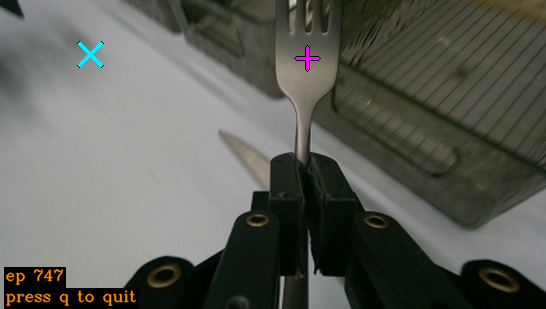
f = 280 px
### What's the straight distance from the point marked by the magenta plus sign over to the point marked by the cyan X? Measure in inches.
about 12.8 inches

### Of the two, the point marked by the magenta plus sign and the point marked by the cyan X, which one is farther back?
the point marked by the cyan X

